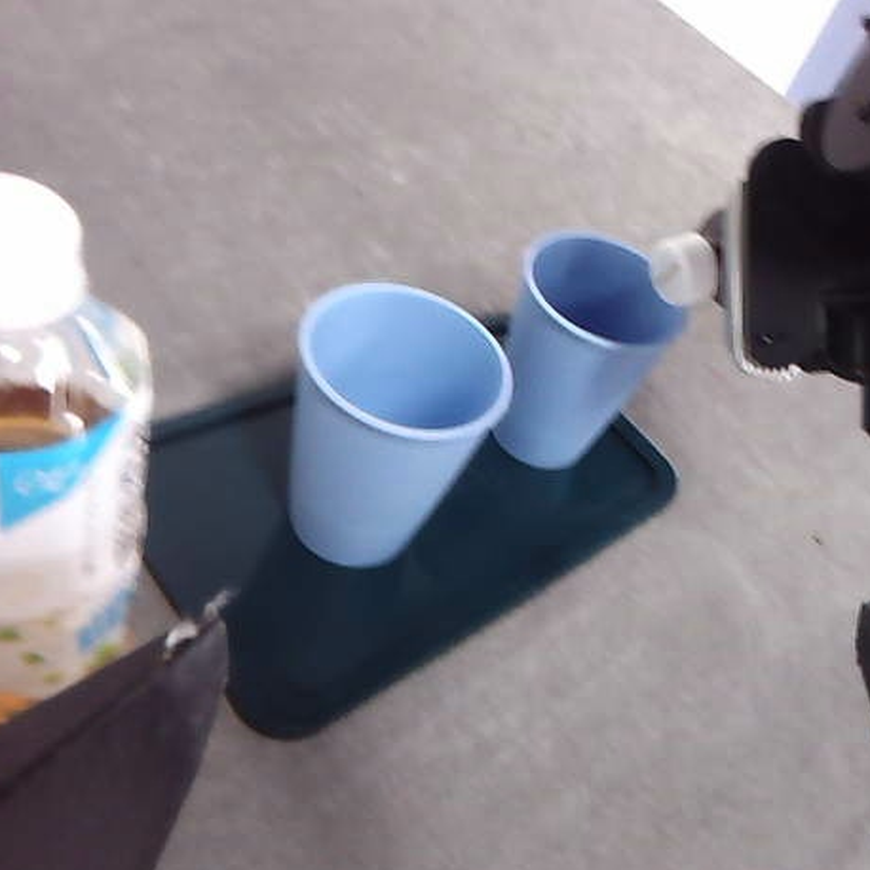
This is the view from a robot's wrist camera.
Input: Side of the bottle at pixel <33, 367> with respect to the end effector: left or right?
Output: Left
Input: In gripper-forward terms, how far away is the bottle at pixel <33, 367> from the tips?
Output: 7.6cm
